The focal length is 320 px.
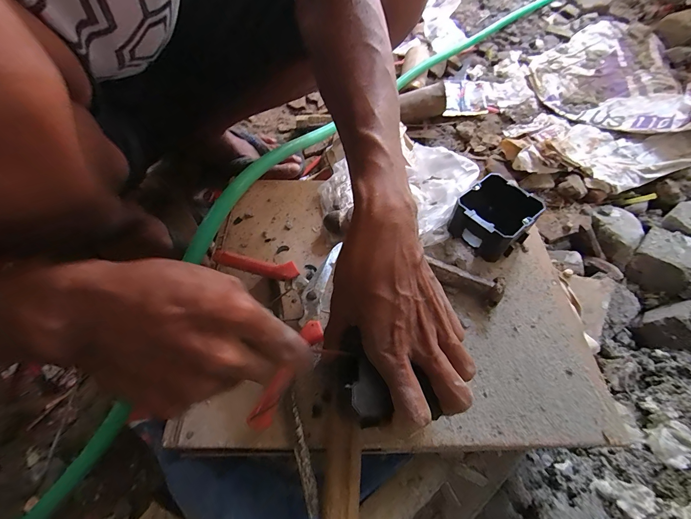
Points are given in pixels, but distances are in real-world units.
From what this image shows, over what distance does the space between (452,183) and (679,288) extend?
1.247 feet

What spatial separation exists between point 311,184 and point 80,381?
390 mm

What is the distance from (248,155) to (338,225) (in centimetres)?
30.7

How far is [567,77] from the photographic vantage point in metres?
0.707

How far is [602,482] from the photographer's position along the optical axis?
0.980 ft

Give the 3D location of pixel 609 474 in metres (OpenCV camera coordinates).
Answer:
(0.251, 0.205, 0.302)

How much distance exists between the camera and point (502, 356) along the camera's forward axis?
0.915 ft

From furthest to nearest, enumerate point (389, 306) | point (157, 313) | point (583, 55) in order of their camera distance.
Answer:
1. point (583, 55)
2. point (389, 306)
3. point (157, 313)

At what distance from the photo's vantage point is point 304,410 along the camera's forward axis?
10.10 inches

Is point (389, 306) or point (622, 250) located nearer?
point (389, 306)

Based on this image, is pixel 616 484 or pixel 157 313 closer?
pixel 157 313

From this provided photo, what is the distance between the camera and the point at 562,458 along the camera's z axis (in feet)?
1.142

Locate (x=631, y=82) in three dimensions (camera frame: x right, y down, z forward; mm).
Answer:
(618, -383, 686)

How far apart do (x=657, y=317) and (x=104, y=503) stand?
71.1 centimetres

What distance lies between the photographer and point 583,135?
0.623m

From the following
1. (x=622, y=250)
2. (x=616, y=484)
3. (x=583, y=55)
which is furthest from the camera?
(x=583, y=55)

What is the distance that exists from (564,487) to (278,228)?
15.69 inches

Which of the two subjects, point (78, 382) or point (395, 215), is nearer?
point (395, 215)

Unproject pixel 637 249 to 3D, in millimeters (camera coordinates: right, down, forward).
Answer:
(438, -14, 475)

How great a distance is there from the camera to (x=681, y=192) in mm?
533

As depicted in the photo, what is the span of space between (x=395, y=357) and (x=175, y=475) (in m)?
0.268

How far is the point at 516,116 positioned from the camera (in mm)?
669

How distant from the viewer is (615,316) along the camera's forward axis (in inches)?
17.21
